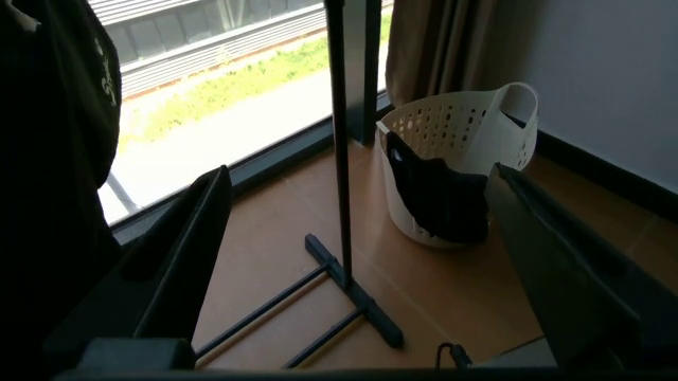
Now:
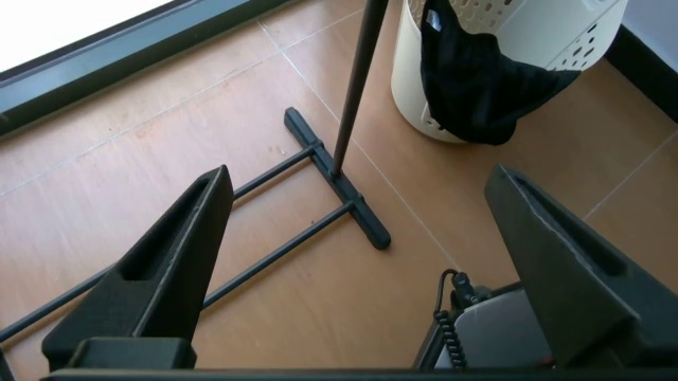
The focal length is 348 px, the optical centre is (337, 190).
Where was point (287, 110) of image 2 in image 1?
[306, 236]
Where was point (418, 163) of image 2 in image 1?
[420, 268]
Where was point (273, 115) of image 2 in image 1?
[296, 243]
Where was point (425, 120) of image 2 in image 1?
[417, 230]
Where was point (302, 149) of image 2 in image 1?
[320, 266]
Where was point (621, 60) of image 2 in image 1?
[577, 171]
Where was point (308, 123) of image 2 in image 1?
[323, 244]
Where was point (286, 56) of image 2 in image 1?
[305, 198]
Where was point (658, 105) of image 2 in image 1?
[622, 201]
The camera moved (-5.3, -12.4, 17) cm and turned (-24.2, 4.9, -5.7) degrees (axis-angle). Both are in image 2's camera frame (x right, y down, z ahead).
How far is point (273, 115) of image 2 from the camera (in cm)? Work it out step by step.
Match in image 1: (296, 243)
Lens distortion: small
Without the rotation = (296, 243) rotated by (24.2, -4.9, 5.7) degrees = (266, 87)
Parallax in y = 87 − 115 = -28 px
Pixels from centre = 87 − 190 = -103 px
Depth = (focal length × move down − pixels from centre × move ahead) / parallax = (348 × (-12.4) − (-103) × 17) / (-28) = (-4315.2 − (-1751)) / (-28) = -2564.2 / (-28) = 91.6 cm
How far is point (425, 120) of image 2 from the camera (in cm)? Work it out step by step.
Match in image 1: (417, 230)
Lens distortion: small
Without the rotation = (417, 230) rotated by (24.2, -4.9, 5.7) degrees = (391, 87)
Parallax in x = 391 − 425 = -34 px
Pixels from centre = 391 − 337 = 54 px
Depth = (focal length × move right − pixels from centre × move ahead) / parallax = (348 × (-5.3) − 54 × 17) / (-34) = (-1844.4 − 918) / (-34) = -2762.4 / (-34) = 81.2 cm
